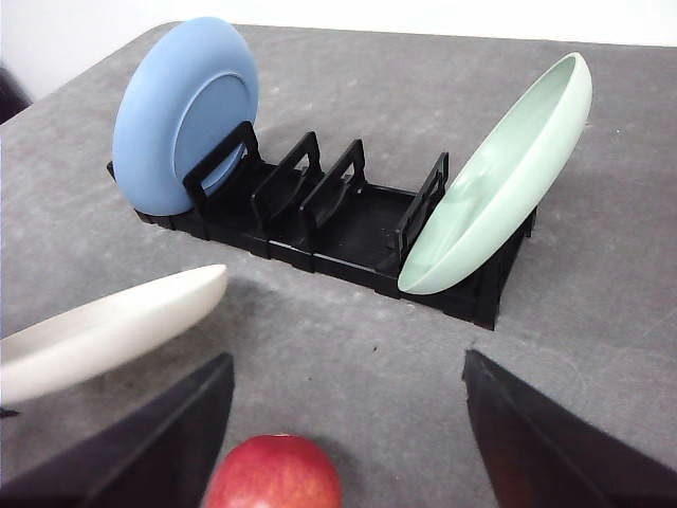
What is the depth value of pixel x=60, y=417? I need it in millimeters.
Its depth is about 388 mm.
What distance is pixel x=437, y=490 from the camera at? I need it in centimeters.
Looks like 30.4 cm.
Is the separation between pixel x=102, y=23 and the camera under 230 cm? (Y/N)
Y
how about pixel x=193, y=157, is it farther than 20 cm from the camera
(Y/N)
Y
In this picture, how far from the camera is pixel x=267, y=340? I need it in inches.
15.9 in, roughly.
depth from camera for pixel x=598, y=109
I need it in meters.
Close to 0.537 m.
